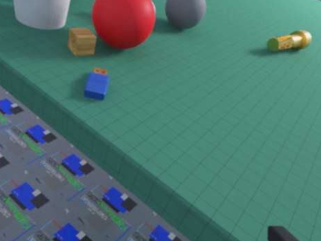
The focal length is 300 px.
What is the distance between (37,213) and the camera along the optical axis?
105.2cm

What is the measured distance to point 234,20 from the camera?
54.9cm

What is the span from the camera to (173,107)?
10.77 inches

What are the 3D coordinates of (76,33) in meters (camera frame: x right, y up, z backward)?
(-0.082, 0.084, -0.289)

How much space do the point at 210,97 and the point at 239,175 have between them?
102 millimetres

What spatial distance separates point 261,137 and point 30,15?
25.9 centimetres

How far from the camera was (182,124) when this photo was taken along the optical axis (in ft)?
0.845

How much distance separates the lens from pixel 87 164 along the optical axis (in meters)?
1.291

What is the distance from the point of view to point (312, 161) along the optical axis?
27.1cm

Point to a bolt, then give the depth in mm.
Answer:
(291, 41), 465 mm

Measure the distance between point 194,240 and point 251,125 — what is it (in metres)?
0.131

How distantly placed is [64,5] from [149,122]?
171 millimetres

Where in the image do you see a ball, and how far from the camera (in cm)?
(123, 20), 29.0 cm

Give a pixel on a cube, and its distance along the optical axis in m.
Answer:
(81, 41), 0.289 m

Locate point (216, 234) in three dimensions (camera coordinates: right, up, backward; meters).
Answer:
(0.035, -0.071, -0.189)

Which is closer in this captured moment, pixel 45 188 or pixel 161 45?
pixel 161 45

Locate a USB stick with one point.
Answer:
(97, 84)

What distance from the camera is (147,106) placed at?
264mm

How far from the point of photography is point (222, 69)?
1.206 ft
